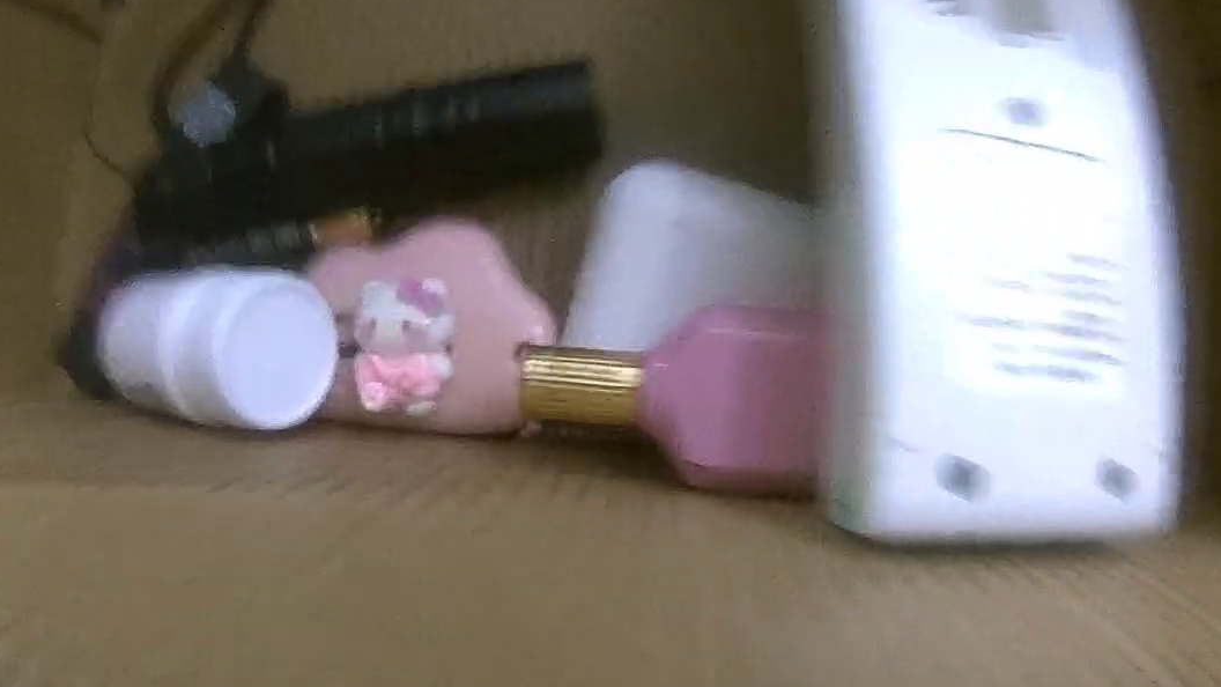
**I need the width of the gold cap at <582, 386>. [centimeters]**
About 1.0 cm across.

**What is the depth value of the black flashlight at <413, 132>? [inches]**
Looks like 4.4 in.

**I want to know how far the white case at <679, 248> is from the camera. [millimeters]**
Estimated at 104 mm.

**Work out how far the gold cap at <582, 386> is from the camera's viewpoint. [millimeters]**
The depth is 97 mm.

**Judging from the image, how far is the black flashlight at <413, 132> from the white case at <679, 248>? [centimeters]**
About 4.9 cm apart.

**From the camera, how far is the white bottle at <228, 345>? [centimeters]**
Estimated at 9.8 cm.

